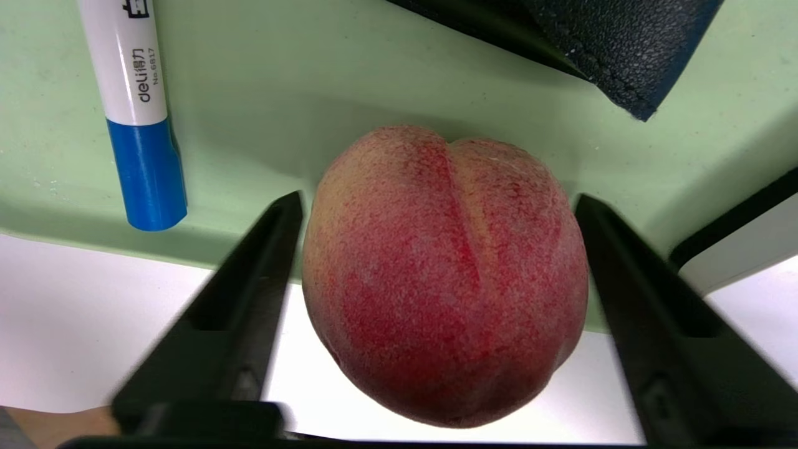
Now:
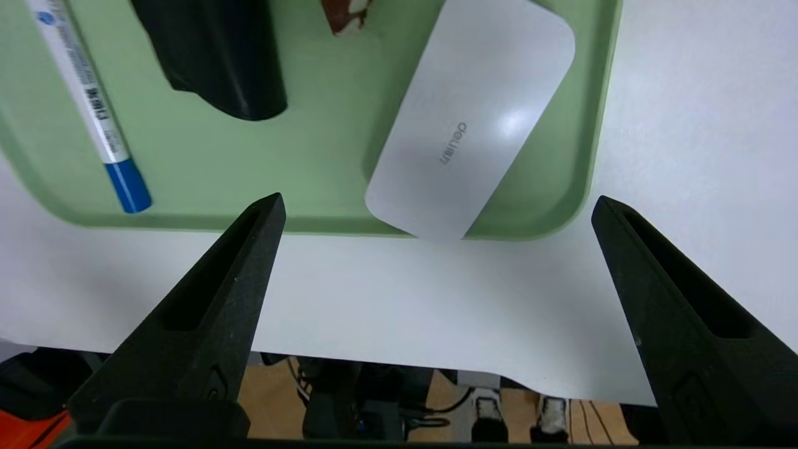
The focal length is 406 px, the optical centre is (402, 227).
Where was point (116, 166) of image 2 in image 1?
[137, 132]
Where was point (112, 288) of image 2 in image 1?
[45, 325]
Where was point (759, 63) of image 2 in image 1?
out of view
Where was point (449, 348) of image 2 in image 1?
out of view
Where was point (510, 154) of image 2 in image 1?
out of view
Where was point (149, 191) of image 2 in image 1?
[185, 187]
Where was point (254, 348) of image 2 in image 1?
[288, 429]
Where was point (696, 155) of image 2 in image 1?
out of view
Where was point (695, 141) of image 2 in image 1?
out of view
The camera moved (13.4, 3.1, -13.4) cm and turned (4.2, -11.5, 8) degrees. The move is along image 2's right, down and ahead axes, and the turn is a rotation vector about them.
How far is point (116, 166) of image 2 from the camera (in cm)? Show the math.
In image 1: (137, 132)
Lens distortion: small
Without the rotation = (137, 132) rotated by (-4.2, 11.5, -8) degrees = (236, 199)
Parallax in x = 236 - 116 = 120 px
Pixels from centre = 236 - 402 = -166 px
Depth = (focal length * move right - pixels from centre * move ahead) / parallax = (406 * 13.4 - (-166) * (-13.4)) / 120 = (5440.4 - 2224.4) / 120 = 3216 / 120 = 26.8 cm
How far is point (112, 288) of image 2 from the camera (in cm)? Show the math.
In image 1: (45, 325)
Lens distortion: small
Without the rotation = (45, 325) rotated by (-4.2, 11.5, -8) degrees = (179, 380)
Parallax in y = 380 - 288 = 92 px
Pixels from centre = 380 - 227 = 153 px
Depth = (focal length * move down - pixels from centre * move ahead) / parallax = (406 * 3.1 - 153 * (-13.4)) / 92 = (1258.6 - (-2050.2)) / 92 = 3308.8 / 92 = 36.0 cm
